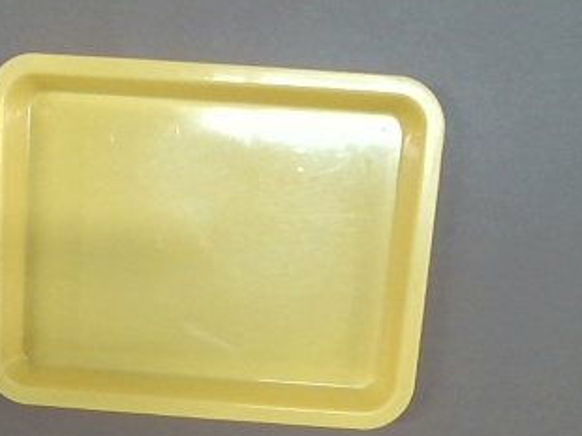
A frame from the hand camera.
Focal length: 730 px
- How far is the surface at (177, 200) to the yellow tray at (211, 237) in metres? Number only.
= 0.039
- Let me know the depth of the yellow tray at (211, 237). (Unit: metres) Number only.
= 0.564
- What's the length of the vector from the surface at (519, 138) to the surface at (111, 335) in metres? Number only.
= 0.346
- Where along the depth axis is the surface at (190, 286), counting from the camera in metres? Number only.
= 0.565
